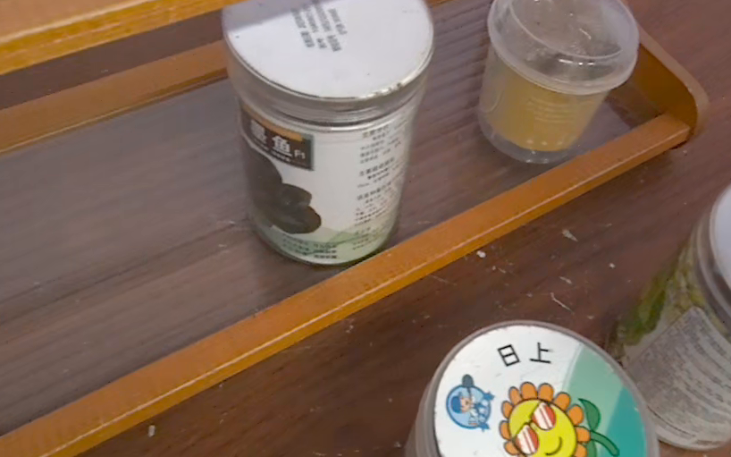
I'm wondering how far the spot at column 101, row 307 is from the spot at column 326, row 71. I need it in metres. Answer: 0.158 metres
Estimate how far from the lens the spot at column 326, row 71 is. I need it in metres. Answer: 0.244 metres
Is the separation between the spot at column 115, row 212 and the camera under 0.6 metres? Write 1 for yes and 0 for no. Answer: 1
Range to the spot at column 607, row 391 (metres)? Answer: 0.208 metres
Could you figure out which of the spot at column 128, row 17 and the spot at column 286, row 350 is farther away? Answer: the spot at column 286, row 350
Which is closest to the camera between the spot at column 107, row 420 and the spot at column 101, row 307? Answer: the spot at column 107, row 420
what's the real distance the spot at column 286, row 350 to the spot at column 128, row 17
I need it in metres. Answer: 0.166 metres
